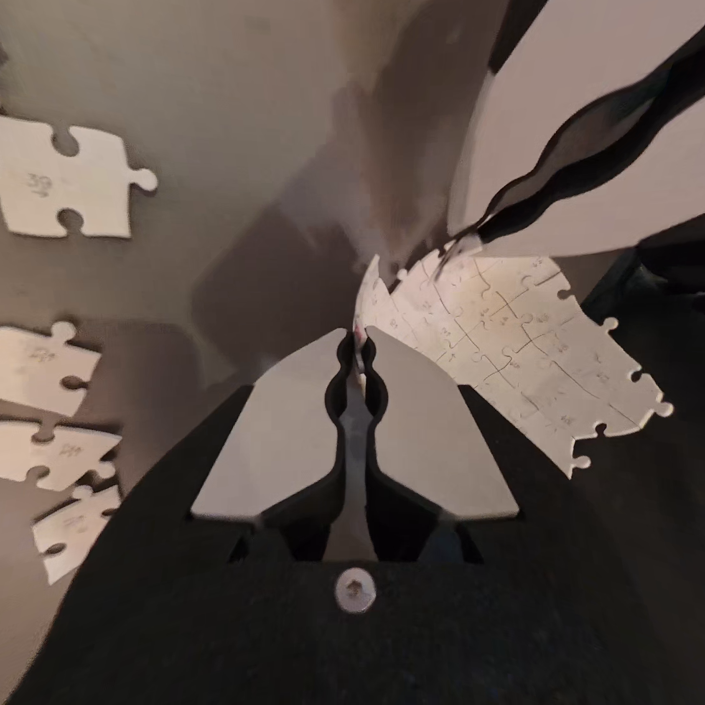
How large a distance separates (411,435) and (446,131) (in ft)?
0.48

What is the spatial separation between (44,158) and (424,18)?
141mm

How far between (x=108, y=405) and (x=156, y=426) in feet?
0.06

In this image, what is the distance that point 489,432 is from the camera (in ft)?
0.26

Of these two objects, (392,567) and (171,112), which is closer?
(392,567)

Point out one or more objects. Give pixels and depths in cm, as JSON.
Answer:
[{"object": "smooth grey bench", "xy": [202, 85], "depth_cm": 10.4}]

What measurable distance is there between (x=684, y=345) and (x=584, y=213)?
12.00 inches

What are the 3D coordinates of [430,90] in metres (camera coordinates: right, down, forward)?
(0.034, -0.112, 0.145)

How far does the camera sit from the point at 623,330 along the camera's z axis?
0.32 m

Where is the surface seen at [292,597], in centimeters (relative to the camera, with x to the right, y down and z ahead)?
(-0.8, 3.5, 4.8)

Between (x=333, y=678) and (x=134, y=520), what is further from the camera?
(x=134, y=520)

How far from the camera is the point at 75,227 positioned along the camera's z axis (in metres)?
0.10

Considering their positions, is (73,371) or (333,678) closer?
(333,678)

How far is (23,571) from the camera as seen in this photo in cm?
12.5

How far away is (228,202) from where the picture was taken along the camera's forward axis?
11.9 cm

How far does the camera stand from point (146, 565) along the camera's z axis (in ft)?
0.18

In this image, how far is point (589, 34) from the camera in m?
0.07

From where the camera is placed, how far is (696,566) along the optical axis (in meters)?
0.23
